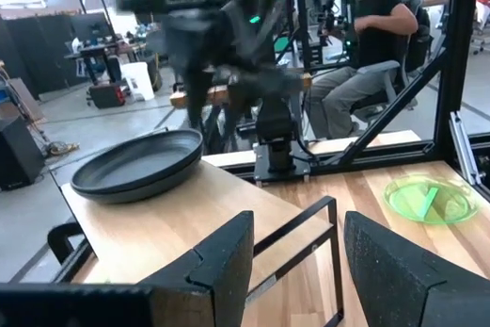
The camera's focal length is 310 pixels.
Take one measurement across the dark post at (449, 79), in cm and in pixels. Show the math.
Actual span ≈ 4.6 cm
Edge pixels: (440, 78), (463, 81)
Span in the image = √((463 − 440)² + (81 − 78)²) = 23 px
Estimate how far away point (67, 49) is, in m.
4.879
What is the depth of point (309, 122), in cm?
205.8
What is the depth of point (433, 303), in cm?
5.7
